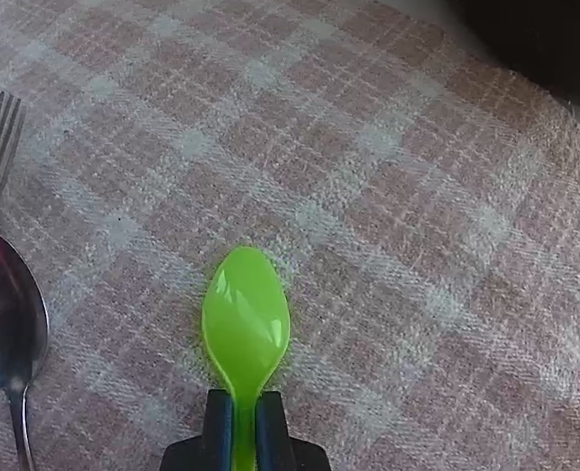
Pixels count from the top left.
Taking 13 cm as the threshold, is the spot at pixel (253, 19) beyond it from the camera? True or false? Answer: True
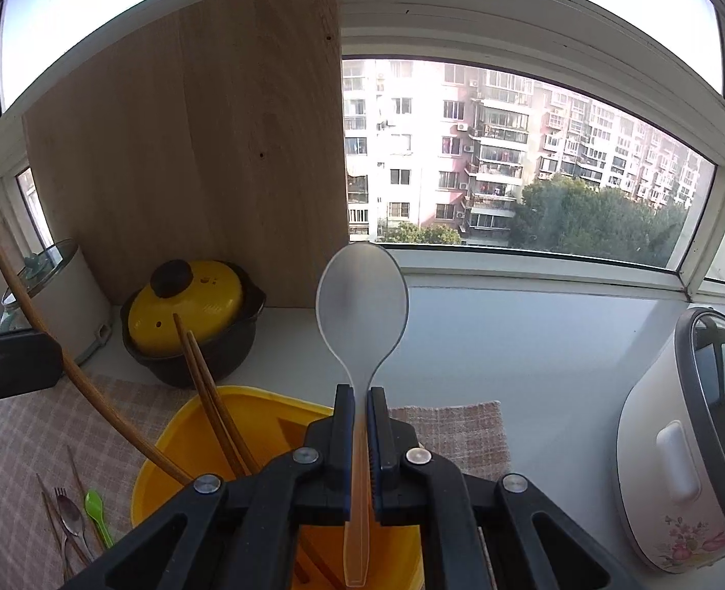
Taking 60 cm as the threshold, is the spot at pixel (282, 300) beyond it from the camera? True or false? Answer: False
